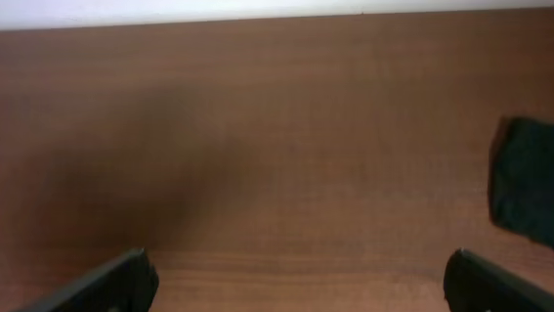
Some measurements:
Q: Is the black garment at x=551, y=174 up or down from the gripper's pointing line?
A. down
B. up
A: A.
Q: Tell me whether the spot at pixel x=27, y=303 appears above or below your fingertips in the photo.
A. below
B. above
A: A.
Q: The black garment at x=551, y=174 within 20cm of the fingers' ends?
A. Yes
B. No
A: B.
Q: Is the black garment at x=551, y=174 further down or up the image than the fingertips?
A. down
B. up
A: B.
